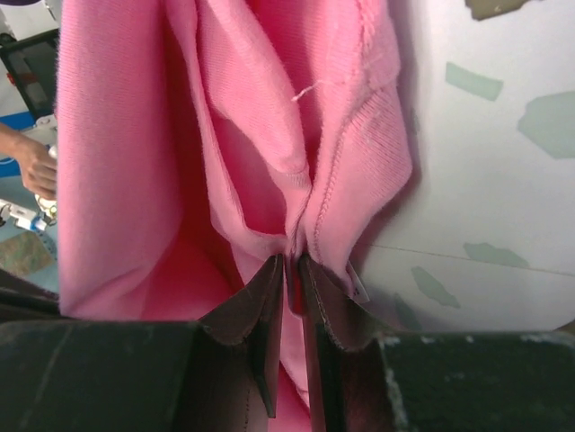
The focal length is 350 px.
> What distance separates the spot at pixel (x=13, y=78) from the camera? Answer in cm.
About 180.0 cm.
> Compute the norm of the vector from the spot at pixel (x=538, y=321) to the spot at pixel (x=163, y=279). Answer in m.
About 0.126 m.
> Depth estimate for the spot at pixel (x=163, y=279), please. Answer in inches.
About 5.6 in.
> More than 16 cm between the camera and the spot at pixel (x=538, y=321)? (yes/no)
No.
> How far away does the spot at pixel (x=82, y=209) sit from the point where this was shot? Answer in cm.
About 10.3 cm.
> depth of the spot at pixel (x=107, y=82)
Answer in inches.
About 3.7 in.
